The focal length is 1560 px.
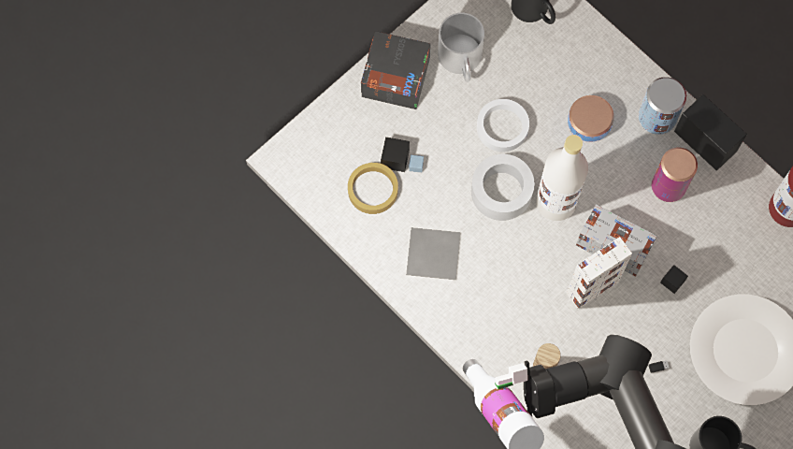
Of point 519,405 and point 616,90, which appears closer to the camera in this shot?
point 519,405

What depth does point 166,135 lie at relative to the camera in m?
3.752

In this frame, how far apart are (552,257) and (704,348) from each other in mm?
322

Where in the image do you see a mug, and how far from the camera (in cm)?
(533,10), 299.1 cm

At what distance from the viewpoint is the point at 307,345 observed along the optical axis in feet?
11.770

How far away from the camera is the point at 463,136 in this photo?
2.964m

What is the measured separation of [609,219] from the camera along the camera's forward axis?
2832 mm

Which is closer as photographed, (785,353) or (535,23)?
(785,353)

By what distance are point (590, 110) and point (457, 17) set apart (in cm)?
30.8

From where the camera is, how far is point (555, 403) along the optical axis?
2.501m

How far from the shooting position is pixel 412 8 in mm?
3859

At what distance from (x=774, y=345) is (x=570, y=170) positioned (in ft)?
1.681

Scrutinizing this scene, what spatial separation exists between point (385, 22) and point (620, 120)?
3.371 ft

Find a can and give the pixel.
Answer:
[674,174]

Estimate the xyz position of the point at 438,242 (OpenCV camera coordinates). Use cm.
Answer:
(7.7, 3.4, 289.2)

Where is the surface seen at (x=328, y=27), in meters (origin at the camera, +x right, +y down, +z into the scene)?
(-0.167, -0.485, 3.842)

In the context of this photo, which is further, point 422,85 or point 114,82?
point 114,82

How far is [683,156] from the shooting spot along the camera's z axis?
2.821 m

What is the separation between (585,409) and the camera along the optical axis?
9.178 feet
